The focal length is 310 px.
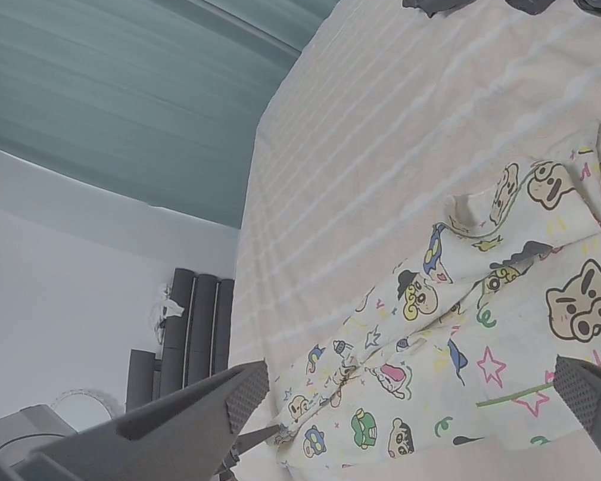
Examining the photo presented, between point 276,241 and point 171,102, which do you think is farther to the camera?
point 171,102

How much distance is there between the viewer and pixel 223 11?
1.31m

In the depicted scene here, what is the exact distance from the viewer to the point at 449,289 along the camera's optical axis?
229 mm

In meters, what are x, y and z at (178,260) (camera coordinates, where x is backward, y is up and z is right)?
(-2.497, -0.160, -0.962)

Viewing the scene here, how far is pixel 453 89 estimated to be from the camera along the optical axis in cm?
32.1

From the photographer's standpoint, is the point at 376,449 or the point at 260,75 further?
the point at 260,75

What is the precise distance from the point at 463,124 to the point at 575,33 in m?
0.16

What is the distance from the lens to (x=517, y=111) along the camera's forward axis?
229mm

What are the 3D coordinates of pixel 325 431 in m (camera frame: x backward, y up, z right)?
(-0.384, -0.253, 0.020)

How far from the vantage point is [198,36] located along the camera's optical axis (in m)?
1.42

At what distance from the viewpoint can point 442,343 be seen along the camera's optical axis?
0.22m

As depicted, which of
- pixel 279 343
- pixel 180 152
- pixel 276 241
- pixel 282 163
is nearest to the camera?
pixel 279 343

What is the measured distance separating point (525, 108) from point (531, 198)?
0.14 m

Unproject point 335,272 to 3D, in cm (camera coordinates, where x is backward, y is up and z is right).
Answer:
(-48.0, -4.9, 5.2)

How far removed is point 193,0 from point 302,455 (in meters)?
1.74

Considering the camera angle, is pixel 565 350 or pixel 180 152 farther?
pixel 180 152

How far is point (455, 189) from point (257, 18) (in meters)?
1.52

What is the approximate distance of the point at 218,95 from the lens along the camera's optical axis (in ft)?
5.67

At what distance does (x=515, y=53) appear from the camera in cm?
23.9

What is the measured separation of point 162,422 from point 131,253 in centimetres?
260.6

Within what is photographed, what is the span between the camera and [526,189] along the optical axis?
161 millimetres

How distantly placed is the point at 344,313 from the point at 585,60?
416 millimetres

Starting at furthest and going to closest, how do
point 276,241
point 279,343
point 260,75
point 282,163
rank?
point 260,75
point 282,163
point 276,241
point 279,343
